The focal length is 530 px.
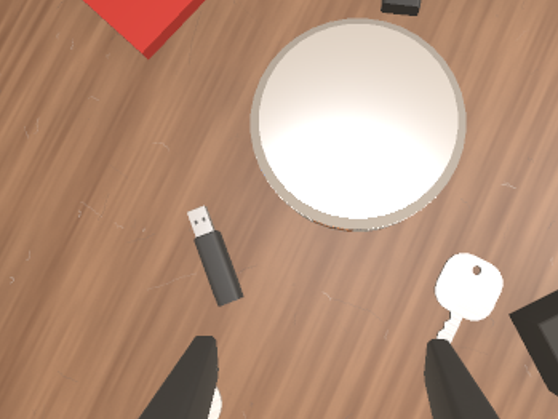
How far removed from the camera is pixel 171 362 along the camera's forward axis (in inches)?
9.42

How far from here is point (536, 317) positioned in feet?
0.655

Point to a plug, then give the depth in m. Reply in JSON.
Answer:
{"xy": [215, 258], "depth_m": 0.229}

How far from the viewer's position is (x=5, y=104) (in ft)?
0.847

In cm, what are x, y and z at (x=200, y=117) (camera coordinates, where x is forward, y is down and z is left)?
(24.7, -4.2, 3.6)

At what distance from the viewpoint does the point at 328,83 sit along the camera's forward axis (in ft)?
0.677

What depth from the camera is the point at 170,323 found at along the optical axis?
0.241 metres

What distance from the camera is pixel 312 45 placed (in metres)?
0.208

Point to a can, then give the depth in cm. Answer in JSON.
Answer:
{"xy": [357, 123], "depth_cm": 20.4}

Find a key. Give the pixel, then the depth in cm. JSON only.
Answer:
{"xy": [466, 291], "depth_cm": 22.4}

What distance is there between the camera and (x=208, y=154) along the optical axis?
0.245m

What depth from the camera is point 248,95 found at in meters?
0.246
